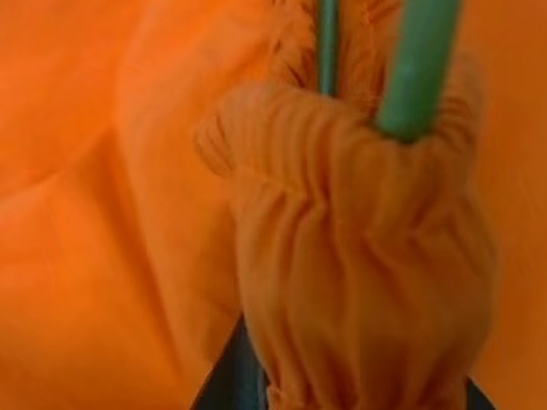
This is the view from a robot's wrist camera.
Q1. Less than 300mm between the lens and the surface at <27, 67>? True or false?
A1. True

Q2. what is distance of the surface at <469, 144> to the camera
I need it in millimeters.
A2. 67

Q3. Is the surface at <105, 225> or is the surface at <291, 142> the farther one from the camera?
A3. surface at <105, 225>

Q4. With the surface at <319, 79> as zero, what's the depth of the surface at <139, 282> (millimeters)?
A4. 26

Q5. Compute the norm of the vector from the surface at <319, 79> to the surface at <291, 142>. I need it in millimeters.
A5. 20

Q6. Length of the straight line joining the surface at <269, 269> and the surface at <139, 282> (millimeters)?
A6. 49

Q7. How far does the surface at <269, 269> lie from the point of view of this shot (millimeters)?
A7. 61

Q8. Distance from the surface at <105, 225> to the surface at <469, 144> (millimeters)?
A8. 66

